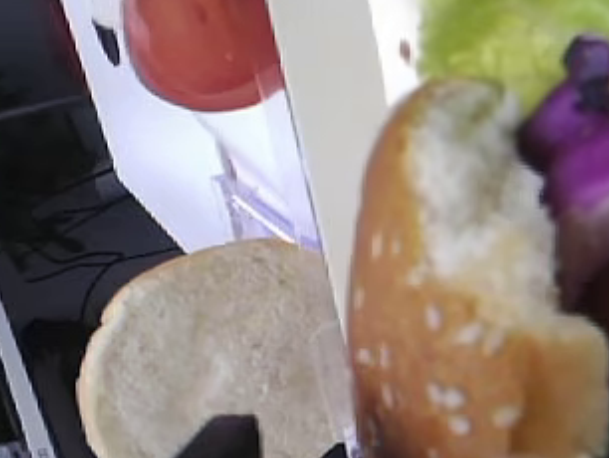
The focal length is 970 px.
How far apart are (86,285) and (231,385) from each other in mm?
1762

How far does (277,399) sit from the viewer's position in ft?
1.051

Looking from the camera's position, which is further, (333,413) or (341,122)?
(333,413)

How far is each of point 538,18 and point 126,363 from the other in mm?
203

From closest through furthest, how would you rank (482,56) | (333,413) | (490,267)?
1. (490,267)
2. (482,56)
3. (333,413)

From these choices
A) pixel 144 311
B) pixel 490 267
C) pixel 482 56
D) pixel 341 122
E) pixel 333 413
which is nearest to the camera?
pixel 490 267

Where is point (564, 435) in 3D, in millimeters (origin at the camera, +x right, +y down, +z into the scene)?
(23, 18, 84)

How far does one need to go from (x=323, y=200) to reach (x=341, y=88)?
0.031 meters

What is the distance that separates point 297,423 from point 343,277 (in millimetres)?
76

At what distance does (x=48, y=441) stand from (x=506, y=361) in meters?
0.840

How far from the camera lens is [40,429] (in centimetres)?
90.0

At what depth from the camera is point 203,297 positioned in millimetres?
304

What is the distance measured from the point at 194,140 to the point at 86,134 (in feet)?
8.570

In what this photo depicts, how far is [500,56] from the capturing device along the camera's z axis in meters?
0.139

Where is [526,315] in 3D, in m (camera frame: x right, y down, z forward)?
(0.020, 0.008, 0.085)

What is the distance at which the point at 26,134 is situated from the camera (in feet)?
9.702

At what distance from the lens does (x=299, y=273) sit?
31.0 cm

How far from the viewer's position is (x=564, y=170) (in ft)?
0.328

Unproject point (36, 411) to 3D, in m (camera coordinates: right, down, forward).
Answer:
(-0.240, 0.165, 0.925)

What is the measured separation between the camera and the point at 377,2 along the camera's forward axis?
24.2 cm

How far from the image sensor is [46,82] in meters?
3.062

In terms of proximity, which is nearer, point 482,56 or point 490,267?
point 490,267
